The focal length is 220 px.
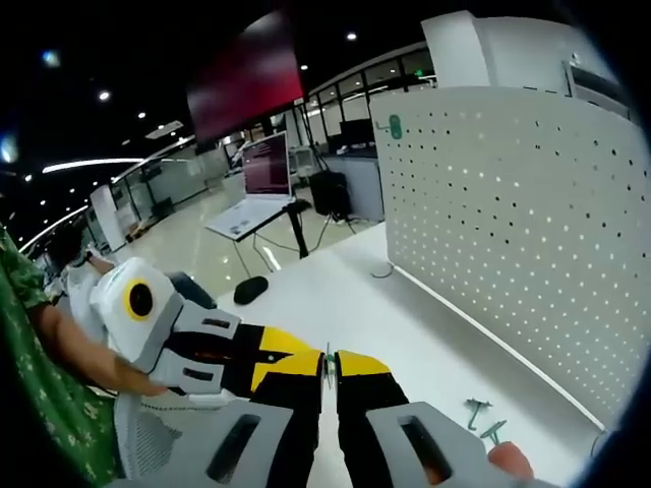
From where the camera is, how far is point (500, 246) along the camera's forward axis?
22.2 centimetres

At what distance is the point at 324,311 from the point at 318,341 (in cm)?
7.3

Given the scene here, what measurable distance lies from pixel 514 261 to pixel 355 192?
7.793ft

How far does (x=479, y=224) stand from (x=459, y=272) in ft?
0.333

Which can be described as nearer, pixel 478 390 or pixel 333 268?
pixel 478 390

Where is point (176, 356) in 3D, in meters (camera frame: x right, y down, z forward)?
(-0.112, 0.077, 0.113)

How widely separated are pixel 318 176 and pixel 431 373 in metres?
2.612

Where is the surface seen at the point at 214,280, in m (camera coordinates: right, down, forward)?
(-1.354, 0.342, 2.253)

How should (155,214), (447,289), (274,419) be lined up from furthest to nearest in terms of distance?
(155,214), (447,289), (274,419)

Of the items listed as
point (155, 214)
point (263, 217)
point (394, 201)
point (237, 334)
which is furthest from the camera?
point (155, 214)

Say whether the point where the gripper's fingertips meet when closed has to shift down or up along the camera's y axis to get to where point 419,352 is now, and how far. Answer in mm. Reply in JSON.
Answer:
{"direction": "down", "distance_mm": 110}

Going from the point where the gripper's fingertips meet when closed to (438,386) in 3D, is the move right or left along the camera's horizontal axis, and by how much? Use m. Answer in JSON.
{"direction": "right", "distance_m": 0.150}

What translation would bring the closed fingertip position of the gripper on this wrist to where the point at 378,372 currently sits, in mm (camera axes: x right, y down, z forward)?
(10, -3, -47)

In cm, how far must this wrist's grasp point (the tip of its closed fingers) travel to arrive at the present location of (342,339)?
25.4

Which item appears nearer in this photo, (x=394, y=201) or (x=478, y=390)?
(x=478, y=390)

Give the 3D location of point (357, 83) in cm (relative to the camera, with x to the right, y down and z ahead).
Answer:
(61.0, -363.3, 359.6)

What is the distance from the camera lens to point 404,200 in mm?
376

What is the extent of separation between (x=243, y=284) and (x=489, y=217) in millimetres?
524

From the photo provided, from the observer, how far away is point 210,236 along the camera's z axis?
3421 millimetres

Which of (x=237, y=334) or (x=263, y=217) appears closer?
(x=237, y=334)

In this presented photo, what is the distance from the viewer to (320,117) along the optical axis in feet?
14.746

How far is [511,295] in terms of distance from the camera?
22.3cm

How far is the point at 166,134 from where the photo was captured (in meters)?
3.721

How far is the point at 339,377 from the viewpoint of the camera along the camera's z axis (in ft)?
0.254

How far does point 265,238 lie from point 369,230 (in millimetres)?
2423

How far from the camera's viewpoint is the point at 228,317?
0.149 m

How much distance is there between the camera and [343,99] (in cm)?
408.5
